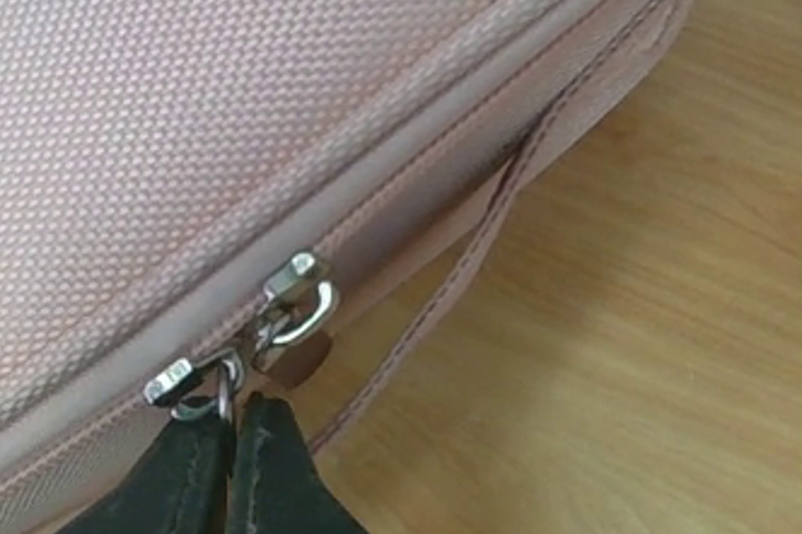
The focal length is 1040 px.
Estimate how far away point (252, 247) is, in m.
0.120
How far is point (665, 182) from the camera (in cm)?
20.2
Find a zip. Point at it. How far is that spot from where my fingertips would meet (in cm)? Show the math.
Where the fingertips would meet: at (223, 424), depth ≈ 14.9 cm
Zip: at (201, 382), depth ≈ 12.9 cm
Forward = object depth − fingertip depth = 12.9 − 14.9 = -2.0 cm
Right of the fingertips ≈ -0.2 cm
Down from the fingertips ≈ -0.8 cm
Straight-line distance = √(forward² + right² + down²) = √((-2.0)² + (-0.2)² + (-0.8)²) = 2.2 cm
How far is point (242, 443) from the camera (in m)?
0.122
